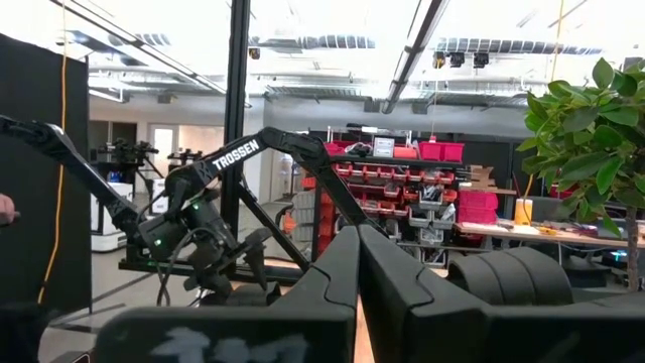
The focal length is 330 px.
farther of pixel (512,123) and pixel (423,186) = pixel (512,123)
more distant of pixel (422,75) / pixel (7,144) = pixel (422,75)
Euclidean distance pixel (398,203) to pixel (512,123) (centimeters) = 285
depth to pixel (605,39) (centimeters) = 314
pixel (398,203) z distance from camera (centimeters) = 220
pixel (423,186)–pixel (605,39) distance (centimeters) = 271
